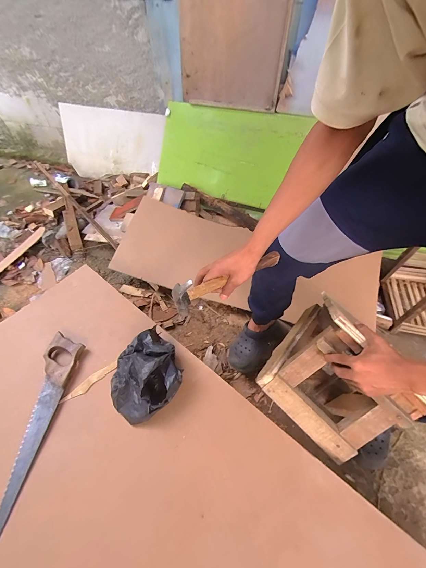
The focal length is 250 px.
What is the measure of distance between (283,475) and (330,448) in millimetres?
140

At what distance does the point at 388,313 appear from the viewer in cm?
111.6

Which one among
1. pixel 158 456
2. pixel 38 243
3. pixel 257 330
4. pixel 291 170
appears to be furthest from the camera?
pixel 38 243

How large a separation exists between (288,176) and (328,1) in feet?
3.575

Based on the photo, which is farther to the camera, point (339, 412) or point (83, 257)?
point (83, 257)

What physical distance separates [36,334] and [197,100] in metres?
1.353

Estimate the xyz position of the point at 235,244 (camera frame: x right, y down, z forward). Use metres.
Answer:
(0.115, -0.203, 1.289)

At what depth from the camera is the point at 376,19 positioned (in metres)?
0.234

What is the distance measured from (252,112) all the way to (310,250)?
111.8 cm

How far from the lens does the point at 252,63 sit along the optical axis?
1.157 meters

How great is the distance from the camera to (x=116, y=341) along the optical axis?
721 mm

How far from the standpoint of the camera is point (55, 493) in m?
0.496

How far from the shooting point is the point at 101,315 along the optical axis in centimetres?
77.1

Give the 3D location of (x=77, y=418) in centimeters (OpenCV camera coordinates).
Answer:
(-31.8, 31.6, 58.5)

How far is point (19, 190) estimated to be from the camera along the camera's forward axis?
170.5 centimetres

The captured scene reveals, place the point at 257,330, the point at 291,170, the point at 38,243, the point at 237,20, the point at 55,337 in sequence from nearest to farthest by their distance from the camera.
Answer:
the point at 291,170 → the point at 55,337 → the point at 257,330 → the point at 237,20 → the point at 38,243

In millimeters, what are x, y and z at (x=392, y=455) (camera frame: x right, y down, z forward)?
(582, 557, 805)

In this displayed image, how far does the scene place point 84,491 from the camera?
499 millimetres

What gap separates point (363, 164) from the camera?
1.516ft

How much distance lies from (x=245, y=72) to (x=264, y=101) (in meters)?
0.151

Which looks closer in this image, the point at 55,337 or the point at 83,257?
the point at 55,337

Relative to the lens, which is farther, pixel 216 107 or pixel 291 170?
pixel 216 107

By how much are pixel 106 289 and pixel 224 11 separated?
134.9 centimetres
